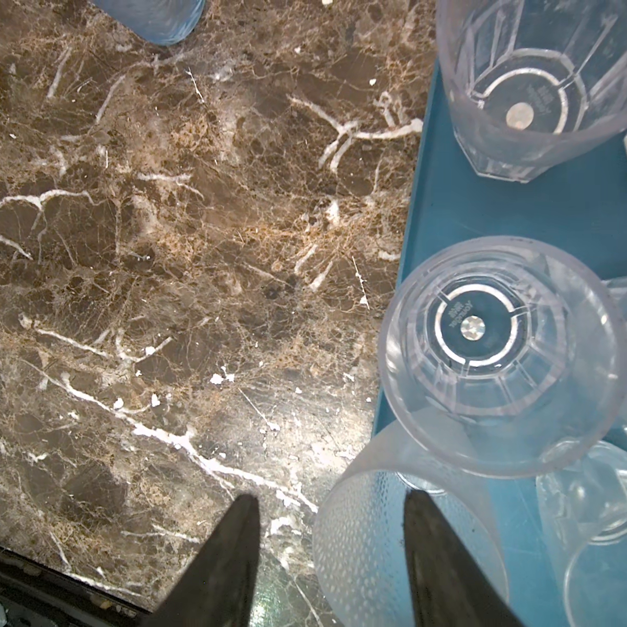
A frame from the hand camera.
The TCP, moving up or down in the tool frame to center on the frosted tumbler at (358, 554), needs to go 64 mm down.
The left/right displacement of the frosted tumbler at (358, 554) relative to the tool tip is 11 mm right.
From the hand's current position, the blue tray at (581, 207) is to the right.
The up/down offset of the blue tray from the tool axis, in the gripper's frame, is 50 mm up.
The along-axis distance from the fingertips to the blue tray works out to 133 mm.
